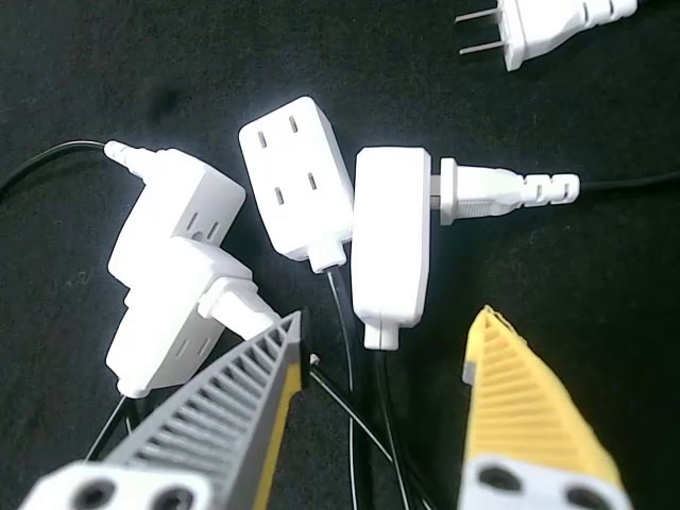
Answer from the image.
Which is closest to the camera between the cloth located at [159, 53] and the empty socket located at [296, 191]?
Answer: The empty socket, it seems.
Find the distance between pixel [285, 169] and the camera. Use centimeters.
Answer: Around 16.0 centimeters.
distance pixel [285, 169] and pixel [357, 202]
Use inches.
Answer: Close to 1.4 inches.
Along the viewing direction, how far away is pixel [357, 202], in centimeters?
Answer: Approximately 13.5 centimeters.
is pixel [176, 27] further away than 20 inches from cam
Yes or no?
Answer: no
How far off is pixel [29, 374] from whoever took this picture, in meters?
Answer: Pixel [29, 374] sits about 0.203 meters away.
